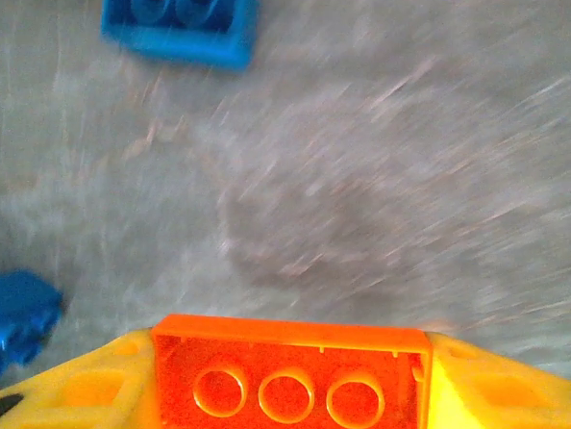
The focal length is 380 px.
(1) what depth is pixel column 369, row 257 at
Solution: 14 cm
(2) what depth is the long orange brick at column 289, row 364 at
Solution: 8 cm
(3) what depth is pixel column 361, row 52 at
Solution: 14 cm
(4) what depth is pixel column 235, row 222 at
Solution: 15 cm
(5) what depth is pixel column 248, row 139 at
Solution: 14 cm
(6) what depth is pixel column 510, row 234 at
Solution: 13 cm
